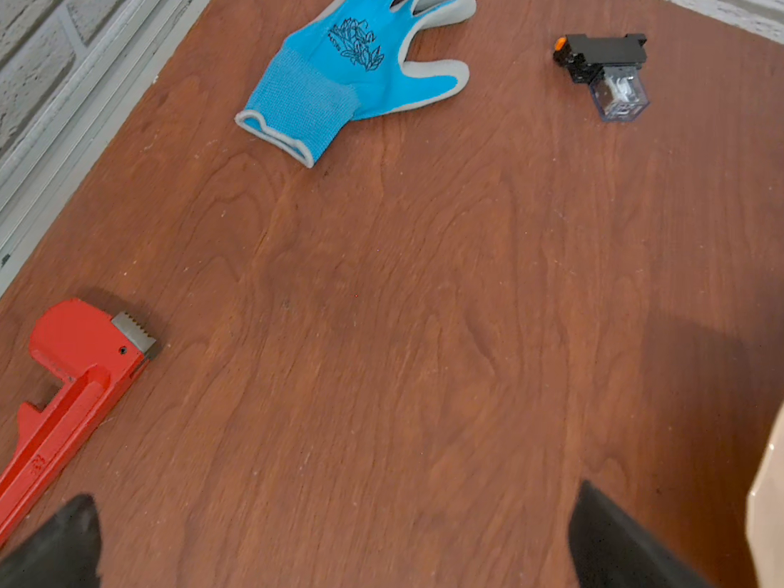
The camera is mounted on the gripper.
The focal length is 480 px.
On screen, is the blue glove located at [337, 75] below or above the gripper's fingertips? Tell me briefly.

In the image, the blue glove located at [337, 75] is above the gripper's fingertips.

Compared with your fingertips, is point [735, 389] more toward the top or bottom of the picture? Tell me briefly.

Point [735, 389] is nearer the top of the picture than the fingertips.

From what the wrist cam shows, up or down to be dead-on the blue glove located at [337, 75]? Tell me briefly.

Up, toward the blue glove located at [337, 75].

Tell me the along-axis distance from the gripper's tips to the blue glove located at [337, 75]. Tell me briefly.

31.0 centimeters.

